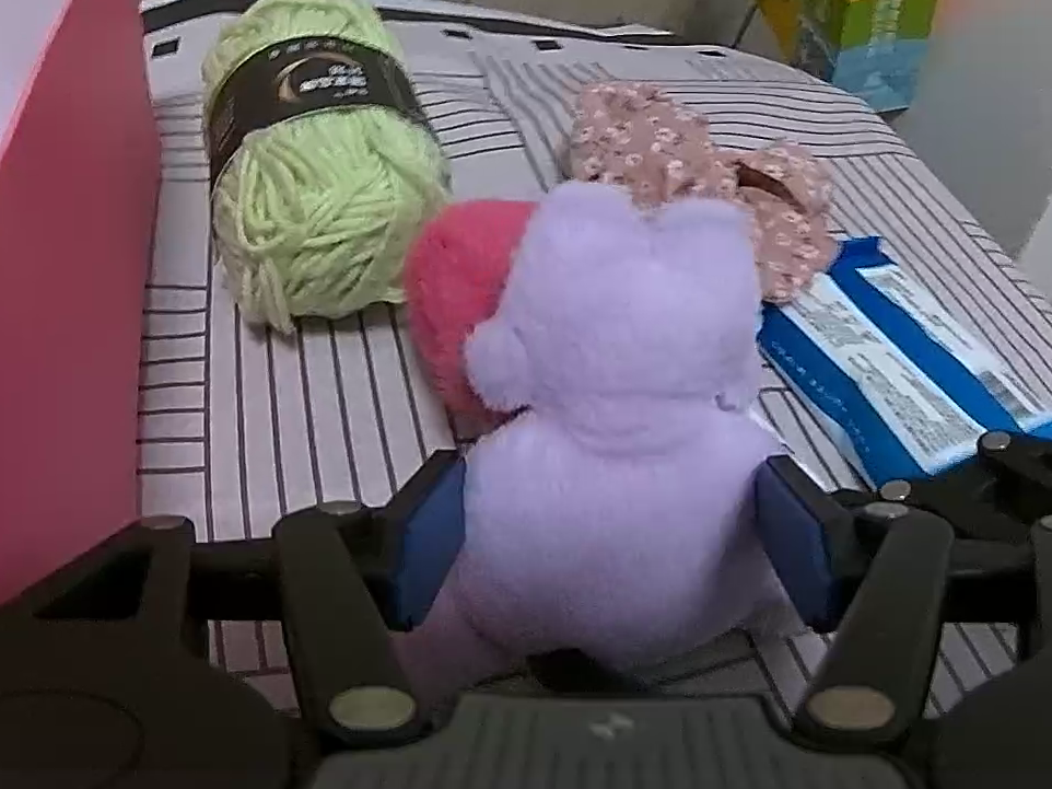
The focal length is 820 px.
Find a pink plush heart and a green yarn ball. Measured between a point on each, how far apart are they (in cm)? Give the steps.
Pink plush heart: at (452, 306), depth ≈ 19.5 cm
Green yarn ball: at (318, 176), depth ≈ 20.6 cm
Offset in the image plane ≈ 5.2 cm
Depth offset = 20.6 - 19.5 = 1.1 cm
Straight-line distance = √(offset in the image plane² + depth offset²) = √(5.2² + 1.1²) = 5.3 cm
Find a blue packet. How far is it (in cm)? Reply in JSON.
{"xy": [904, 360], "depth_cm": 24.9}
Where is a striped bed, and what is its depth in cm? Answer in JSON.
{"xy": [292, 395], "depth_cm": 22.2}
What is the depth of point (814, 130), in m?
0.413
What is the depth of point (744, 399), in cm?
16.4
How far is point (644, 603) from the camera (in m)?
0.145
